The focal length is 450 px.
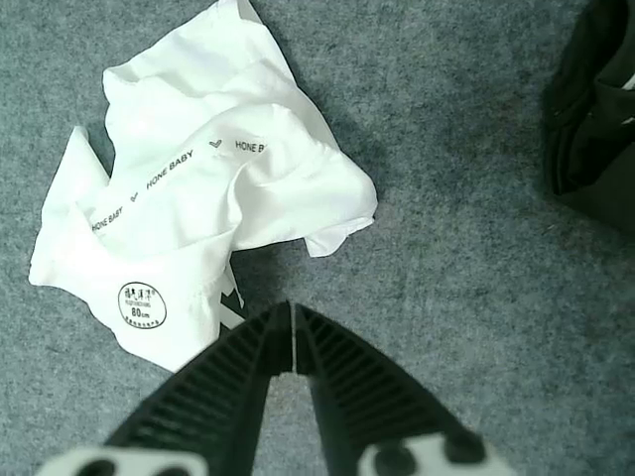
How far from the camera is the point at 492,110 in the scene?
0.783 feet

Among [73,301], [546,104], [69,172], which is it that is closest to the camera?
[546,104]

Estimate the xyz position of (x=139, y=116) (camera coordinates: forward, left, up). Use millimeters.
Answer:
(244, 96, 67)

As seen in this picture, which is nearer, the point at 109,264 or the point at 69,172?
the point at 109,264

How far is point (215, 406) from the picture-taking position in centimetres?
9.0

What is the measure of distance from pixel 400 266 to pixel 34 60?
0.836ft

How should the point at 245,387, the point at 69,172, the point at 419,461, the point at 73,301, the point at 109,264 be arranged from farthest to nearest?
the point at 73,301 > the point at 69,172 > the point at 109,264 > the point at 245,387 > the point at 419,461

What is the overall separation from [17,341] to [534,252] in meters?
0.323

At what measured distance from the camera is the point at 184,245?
196 millimetres

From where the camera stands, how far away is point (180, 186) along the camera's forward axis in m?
0.199

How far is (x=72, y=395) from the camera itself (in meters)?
0.292

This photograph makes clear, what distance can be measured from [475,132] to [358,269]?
0.098 meters

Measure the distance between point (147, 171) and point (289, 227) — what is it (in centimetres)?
7.2

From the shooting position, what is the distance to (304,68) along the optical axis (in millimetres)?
252

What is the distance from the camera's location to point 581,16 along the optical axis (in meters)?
0.229

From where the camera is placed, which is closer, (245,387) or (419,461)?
(419,461)

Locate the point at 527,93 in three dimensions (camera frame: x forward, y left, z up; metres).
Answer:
(0.236, -0.111, 0.076)

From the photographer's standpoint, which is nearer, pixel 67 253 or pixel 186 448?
pixel 186 448

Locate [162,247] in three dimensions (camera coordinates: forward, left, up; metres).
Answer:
(0.198, 0.068, -0.004)

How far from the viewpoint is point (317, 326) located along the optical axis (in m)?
0.123

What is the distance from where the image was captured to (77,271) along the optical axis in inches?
9.00

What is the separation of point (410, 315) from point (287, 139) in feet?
0.397

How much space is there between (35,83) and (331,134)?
7.39 inches
